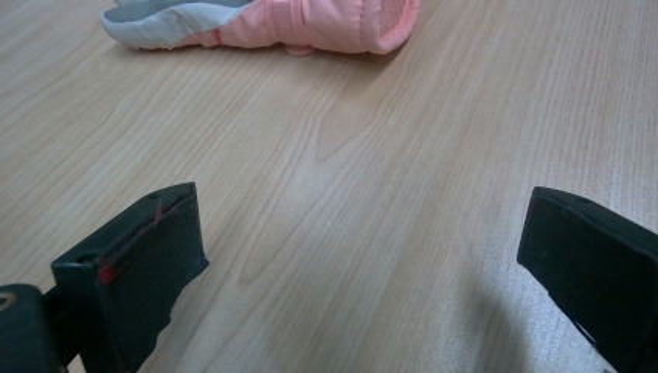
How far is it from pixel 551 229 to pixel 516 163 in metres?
0.06

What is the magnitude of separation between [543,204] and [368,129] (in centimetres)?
8.5

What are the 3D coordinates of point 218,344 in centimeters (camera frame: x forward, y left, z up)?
(11.2, 3.7, -5.2)

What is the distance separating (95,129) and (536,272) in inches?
8.37

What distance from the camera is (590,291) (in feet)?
0.23

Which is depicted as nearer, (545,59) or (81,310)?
(81,310)

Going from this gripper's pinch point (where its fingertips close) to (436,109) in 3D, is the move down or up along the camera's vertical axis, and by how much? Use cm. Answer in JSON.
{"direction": "up", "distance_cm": 4.3}

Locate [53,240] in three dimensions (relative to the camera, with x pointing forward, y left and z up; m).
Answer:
(0.146, 0.120, -0.023)

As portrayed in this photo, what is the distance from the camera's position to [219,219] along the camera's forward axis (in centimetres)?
13.9

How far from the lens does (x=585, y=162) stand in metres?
0.13

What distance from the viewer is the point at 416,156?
140mm

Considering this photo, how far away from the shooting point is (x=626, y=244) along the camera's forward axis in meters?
0.06

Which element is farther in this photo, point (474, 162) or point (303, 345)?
point (474, 162)

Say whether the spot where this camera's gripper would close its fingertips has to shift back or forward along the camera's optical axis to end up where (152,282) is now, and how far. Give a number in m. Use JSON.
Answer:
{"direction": "back", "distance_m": 0.045}

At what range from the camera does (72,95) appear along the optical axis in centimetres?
20.5

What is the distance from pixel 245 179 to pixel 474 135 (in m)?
0.10

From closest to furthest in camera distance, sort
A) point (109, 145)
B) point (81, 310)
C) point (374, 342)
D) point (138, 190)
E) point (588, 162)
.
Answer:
point (81, 310) < point (374, 342) < point (588, 162) < point (138, 190) < point (109, 145)

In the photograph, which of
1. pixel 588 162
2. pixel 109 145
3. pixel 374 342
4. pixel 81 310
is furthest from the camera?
pixel 109 145

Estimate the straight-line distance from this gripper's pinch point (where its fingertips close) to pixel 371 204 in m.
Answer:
0.02

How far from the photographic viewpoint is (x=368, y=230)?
126 mm

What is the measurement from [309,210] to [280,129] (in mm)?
48

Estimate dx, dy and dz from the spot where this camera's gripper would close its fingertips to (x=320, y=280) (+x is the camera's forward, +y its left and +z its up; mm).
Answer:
(5, 13, -25)

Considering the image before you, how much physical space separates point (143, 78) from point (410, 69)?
0.517ft

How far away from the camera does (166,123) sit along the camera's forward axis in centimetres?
17.7

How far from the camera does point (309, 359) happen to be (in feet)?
0.34

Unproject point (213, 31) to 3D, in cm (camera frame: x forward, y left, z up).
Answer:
(19.7, 6.8, 9.1)

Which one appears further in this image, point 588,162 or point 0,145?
point 0,145
